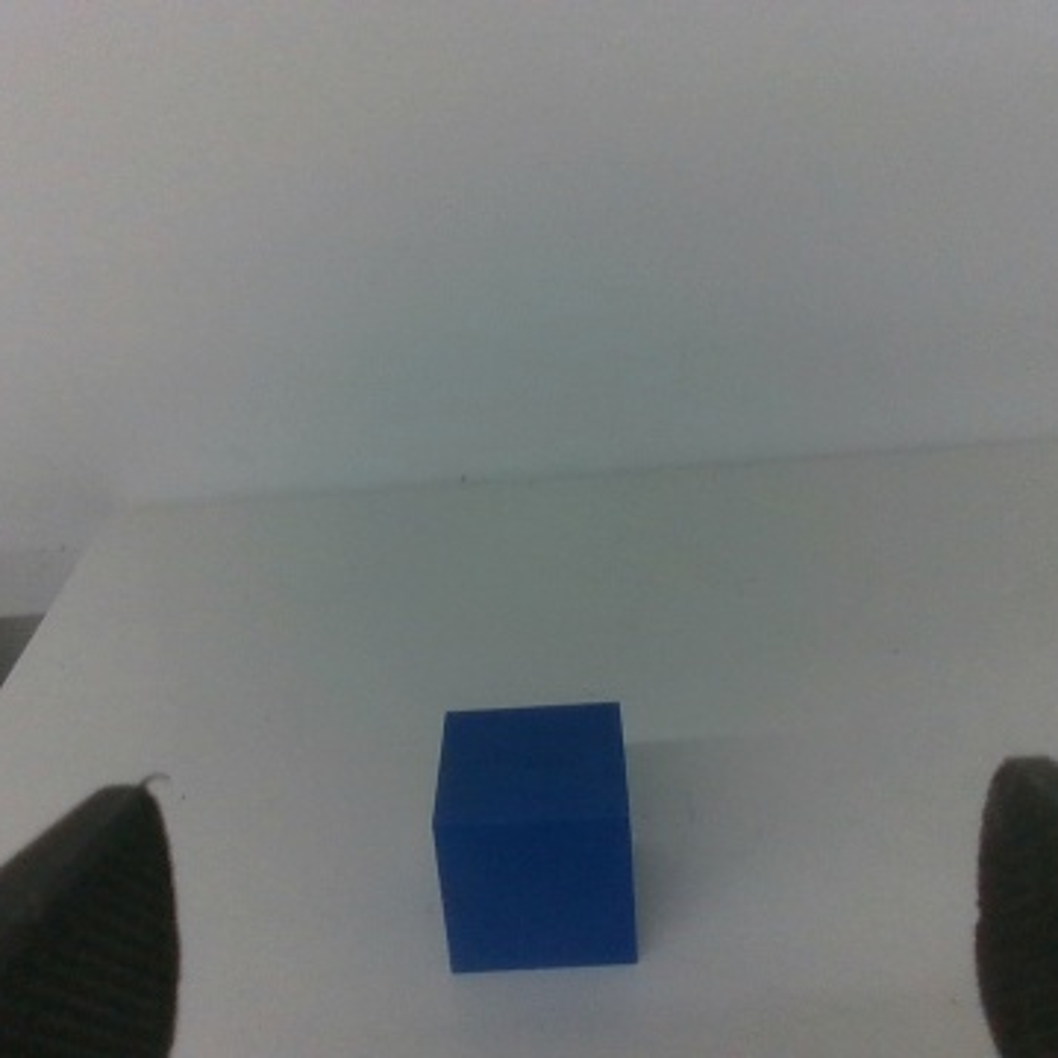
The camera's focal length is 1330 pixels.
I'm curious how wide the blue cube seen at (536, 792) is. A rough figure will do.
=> About 5 centimeters, judging by the image.
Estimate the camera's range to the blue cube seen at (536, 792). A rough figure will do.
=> It's roughly 35 centimeters from the lens.
